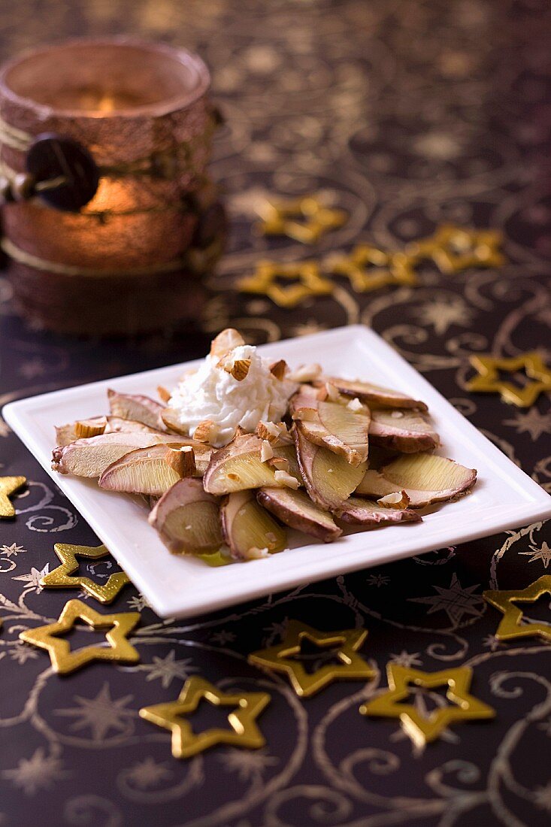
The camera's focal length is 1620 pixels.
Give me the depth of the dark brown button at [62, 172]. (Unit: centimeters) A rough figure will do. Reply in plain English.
The dark brown button at [62, 172] sits about 62 cm away.
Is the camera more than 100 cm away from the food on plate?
No
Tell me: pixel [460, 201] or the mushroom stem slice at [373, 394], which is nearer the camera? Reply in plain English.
It's the mushroom stem slice at [373, 394].
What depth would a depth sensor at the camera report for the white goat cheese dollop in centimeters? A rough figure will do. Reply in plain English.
It's 56 cm away.
